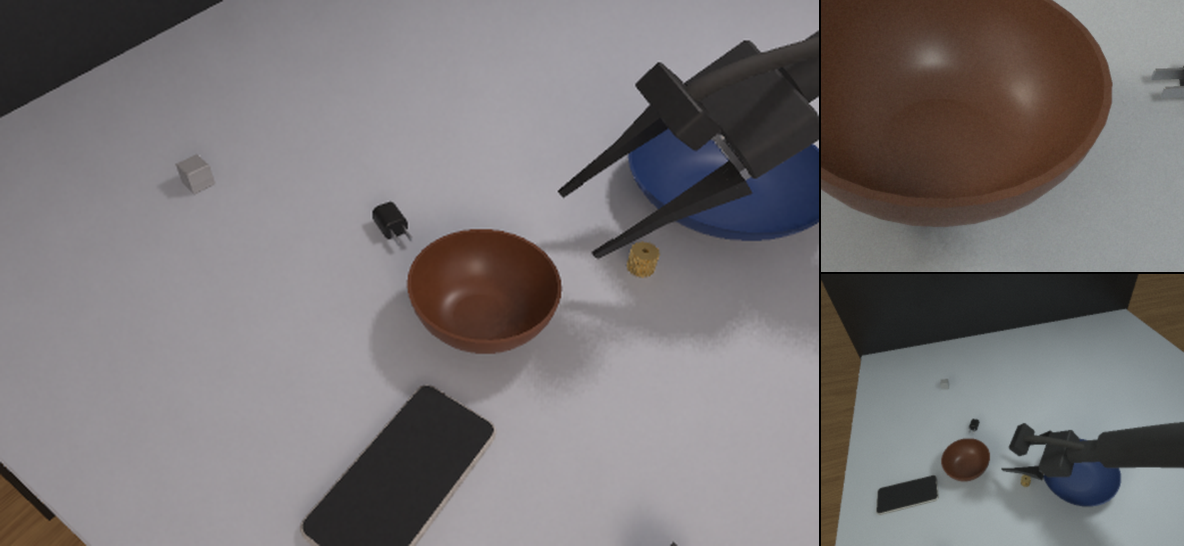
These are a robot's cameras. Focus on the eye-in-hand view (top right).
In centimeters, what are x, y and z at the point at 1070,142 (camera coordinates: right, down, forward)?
(2.6, 0.2, 18.3)

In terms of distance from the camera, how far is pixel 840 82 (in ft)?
0.670

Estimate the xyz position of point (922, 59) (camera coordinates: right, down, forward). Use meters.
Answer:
(-0.037, -0.036, 0.226)

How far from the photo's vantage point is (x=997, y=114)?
0.717 feet

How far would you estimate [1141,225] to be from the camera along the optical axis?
0.193 meters

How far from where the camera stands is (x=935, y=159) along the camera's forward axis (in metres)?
0.199

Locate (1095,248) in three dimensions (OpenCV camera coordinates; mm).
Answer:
(35, 43, 184)

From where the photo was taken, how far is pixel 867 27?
0.213 metres

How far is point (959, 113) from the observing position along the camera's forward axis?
0.218 meters

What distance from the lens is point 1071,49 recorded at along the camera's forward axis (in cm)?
20.2

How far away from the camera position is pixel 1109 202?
199mm

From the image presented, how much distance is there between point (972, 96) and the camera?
0.225m
